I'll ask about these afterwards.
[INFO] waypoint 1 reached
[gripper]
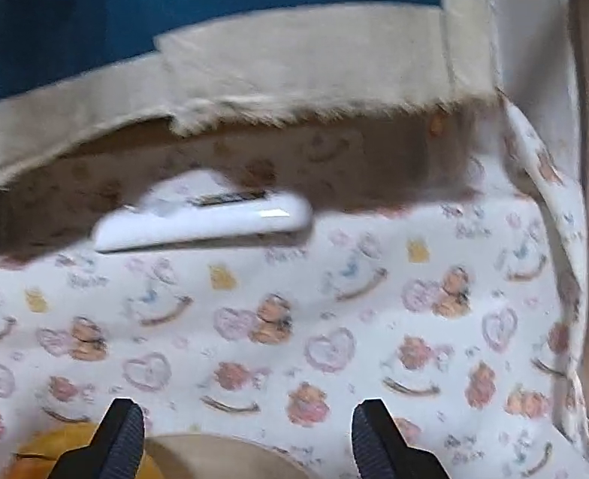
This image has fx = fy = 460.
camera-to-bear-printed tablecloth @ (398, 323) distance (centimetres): 32
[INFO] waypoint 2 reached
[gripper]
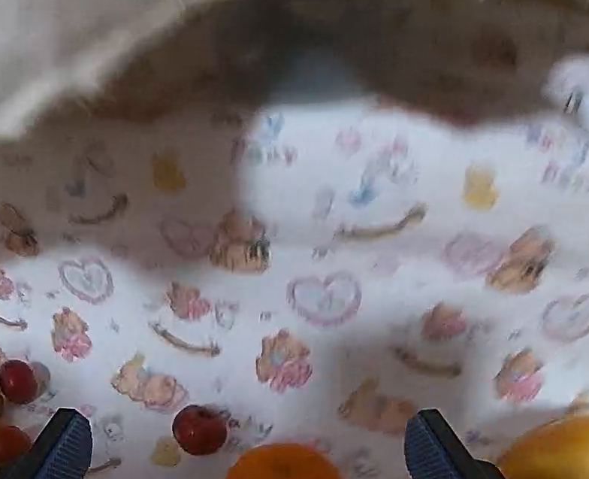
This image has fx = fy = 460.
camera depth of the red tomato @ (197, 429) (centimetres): 20
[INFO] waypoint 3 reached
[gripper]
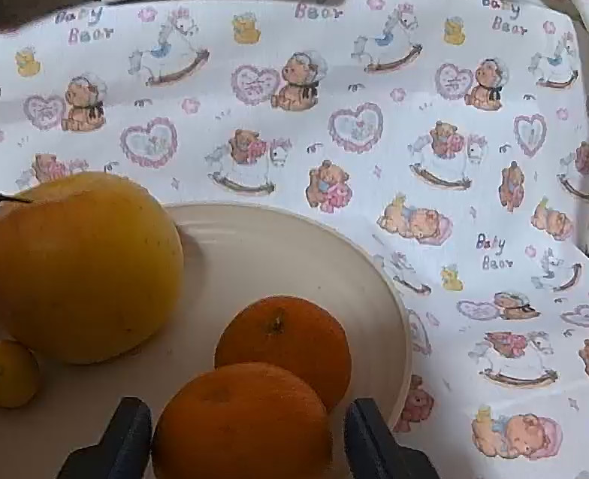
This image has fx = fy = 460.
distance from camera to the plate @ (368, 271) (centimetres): 21
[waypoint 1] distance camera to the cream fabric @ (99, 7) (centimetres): 27
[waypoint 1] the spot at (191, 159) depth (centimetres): 40
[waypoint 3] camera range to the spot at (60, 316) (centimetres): 15
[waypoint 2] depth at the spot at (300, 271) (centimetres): 22
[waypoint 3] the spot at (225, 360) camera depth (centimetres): 16
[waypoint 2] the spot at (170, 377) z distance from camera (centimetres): 25
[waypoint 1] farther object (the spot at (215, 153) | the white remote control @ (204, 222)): spot at (215, 153)
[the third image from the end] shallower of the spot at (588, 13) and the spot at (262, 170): spot at (588, 13)
